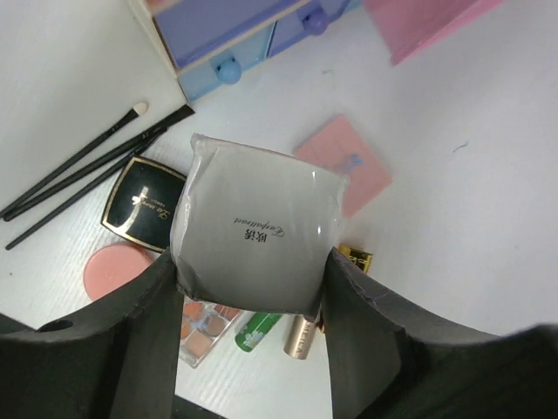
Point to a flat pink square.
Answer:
(345, 166)

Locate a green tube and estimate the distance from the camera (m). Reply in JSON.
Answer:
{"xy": [261, 327], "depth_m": 0.308}

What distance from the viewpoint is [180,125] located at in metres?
0.309

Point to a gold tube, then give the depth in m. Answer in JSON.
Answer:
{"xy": [302, 336], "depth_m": 0.311}

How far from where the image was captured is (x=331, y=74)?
324mm

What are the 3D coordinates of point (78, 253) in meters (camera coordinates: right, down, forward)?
(-0.167, 0.037, 0.303)

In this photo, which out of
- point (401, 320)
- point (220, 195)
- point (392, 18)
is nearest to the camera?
point (401, 320)

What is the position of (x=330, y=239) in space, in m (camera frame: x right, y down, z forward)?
(0.017, 0.010, 0.130)

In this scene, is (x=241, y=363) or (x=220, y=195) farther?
(x=241, y=363)

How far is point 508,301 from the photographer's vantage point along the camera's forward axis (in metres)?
0.350

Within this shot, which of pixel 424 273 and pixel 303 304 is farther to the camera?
pixel 424 273

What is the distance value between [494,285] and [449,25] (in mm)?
232

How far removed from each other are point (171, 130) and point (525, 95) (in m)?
0.311

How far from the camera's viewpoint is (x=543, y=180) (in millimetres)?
349

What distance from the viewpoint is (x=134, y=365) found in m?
0.079

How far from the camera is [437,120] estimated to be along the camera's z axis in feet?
1.103

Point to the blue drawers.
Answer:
(239,35)

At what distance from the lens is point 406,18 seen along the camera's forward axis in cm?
33.0

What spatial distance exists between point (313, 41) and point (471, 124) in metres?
0.156

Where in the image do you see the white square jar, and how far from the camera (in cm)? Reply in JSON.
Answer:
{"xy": [261, 227], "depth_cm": 12.4}

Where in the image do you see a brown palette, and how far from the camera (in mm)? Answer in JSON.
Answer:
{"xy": [204, 327], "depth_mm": 312}

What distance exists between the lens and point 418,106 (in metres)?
0.334

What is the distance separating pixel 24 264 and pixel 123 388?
28.8 cm
